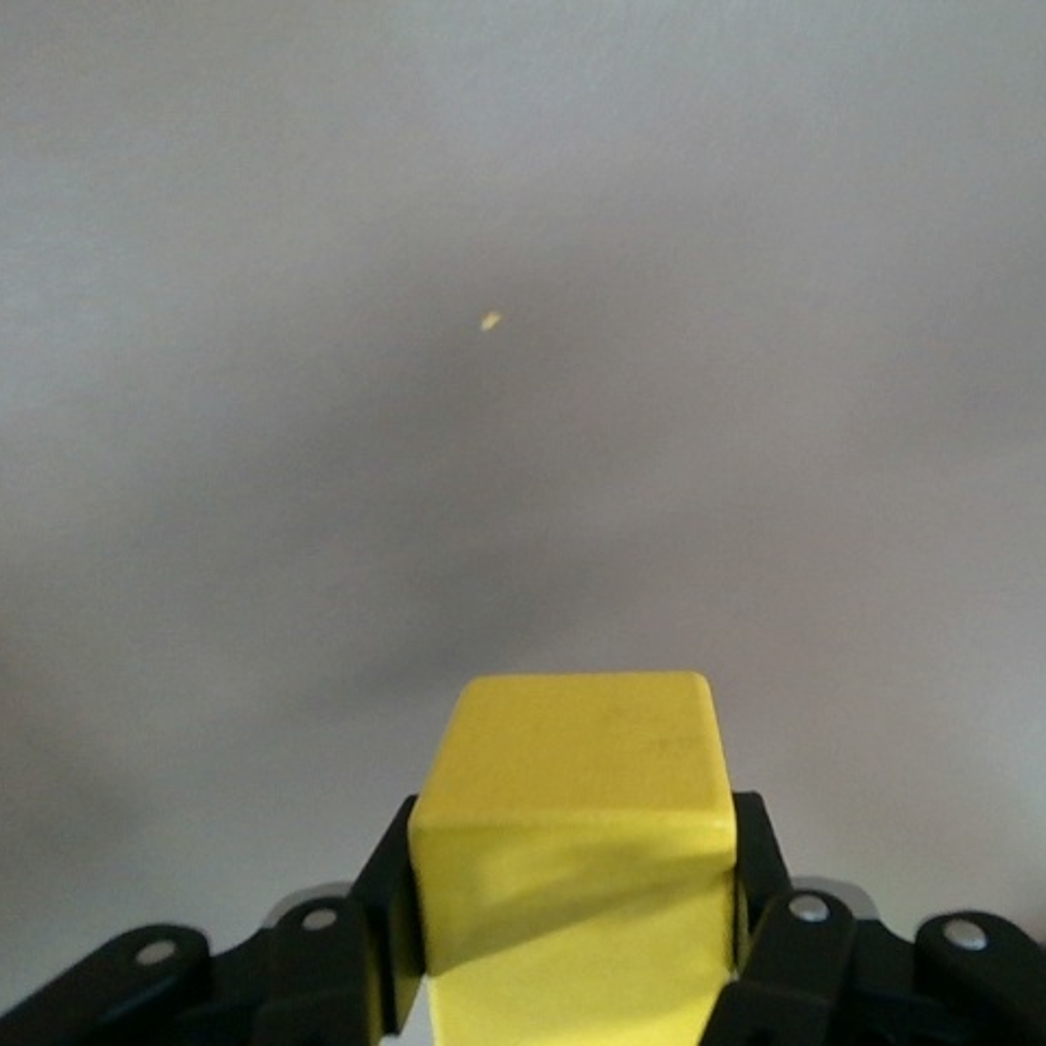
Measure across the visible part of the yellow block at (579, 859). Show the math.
True size ≈ 4.8 cm
Edges: (412, 859), (733, 859)
Size in the image = 733 - 412 = 321 px
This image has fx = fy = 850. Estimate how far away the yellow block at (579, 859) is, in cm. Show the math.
Depth = focal length * true size / size in the image = 850 * 4.8 / 321 = 12.7 cm
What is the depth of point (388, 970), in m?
0.121
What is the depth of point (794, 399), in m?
0.327
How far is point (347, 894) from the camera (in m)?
0.121
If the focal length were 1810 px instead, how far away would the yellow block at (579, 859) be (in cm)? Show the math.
Depth = focal length * true size / size in the image = 1810 * 4.8 / 321 = 27.1 cm
